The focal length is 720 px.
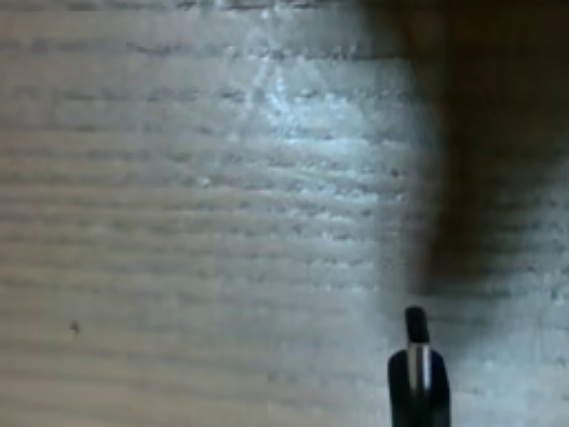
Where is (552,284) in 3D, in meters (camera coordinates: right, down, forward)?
(0.032, 0.008, 0.082)

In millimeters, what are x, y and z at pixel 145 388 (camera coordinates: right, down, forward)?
(-22, 29, 120)

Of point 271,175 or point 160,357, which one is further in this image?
point 160,357

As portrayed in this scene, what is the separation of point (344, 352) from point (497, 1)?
0.057 meters

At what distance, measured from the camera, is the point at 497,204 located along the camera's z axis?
0.076 metres

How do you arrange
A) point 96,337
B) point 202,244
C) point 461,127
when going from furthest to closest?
point 96,337 > point 202,244 > point 461,127

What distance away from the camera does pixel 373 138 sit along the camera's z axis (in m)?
0.073

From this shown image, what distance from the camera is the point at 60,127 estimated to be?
0.082 meters

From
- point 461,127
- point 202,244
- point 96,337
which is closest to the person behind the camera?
point 461,127

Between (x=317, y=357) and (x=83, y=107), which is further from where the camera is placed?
(x=317, y=357)

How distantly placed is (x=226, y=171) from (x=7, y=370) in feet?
0.214

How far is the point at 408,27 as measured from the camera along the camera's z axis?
0.211 ft

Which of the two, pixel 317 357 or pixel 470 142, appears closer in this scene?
pixel 470 142

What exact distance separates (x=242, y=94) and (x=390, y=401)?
56 millimetres

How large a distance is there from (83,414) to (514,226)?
3.43 inches

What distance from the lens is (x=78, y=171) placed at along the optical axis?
0.284 ft

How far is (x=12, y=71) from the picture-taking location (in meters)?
0.078

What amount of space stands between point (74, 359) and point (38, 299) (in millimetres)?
15

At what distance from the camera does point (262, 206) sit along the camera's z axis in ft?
0.275

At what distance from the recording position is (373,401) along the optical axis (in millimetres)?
110

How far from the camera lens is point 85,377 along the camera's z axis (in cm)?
12.1

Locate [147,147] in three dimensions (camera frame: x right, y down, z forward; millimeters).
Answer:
(-14, -7, 81)

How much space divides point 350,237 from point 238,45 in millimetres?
26
